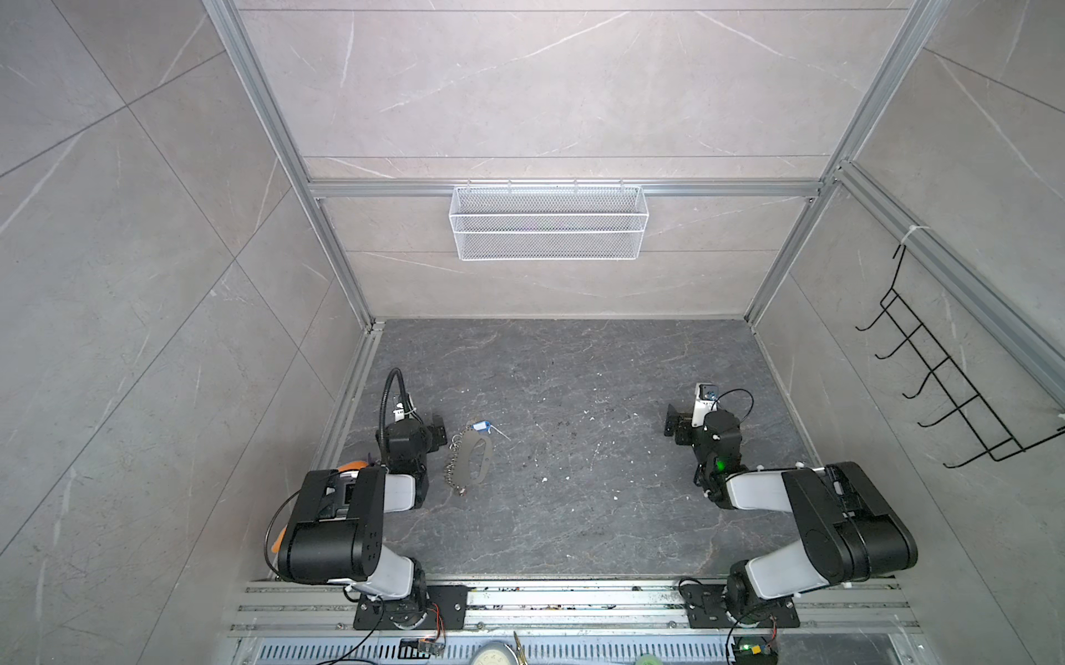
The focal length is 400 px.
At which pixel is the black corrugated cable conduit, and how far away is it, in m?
(409, 410), 0.814 m
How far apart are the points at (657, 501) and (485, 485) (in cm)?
38.2
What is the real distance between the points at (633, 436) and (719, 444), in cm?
28.0
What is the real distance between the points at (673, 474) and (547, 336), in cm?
50.9
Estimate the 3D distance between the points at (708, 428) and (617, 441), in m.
0.276
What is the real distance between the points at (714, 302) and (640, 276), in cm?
26.6
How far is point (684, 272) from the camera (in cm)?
113.8
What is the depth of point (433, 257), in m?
1.096
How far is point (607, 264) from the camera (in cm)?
111.1
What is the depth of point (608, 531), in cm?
84.1
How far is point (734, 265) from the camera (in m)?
1.121
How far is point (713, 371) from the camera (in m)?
1.113
